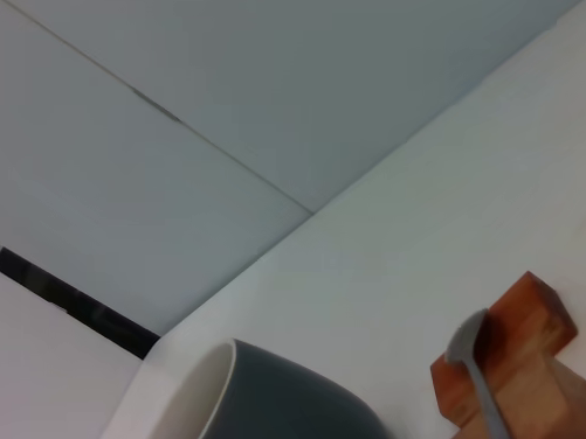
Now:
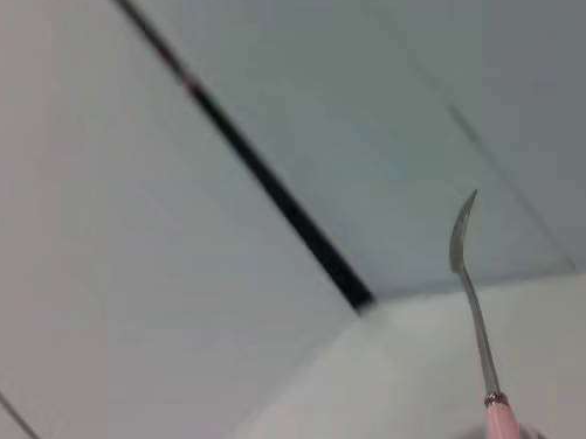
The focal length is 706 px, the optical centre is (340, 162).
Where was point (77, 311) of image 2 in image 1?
out of view
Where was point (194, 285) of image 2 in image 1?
out of view
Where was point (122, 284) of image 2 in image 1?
out of view
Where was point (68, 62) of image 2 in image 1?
out of view
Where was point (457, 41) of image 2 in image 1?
out of view
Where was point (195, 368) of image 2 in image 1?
out of view
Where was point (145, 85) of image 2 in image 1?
out of view
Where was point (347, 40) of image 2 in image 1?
out of view
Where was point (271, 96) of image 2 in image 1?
out of view
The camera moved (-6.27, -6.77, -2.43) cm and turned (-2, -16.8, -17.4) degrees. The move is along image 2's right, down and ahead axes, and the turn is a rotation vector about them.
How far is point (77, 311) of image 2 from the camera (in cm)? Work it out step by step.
Same point in image 1: out of view, so can't triangulate
Estimated depth ≈ 82.3 cm
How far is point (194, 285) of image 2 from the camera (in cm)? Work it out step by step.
Same point in image 1: out of view, so can't triangulate
Estimated depth ≈ 89.4 cm
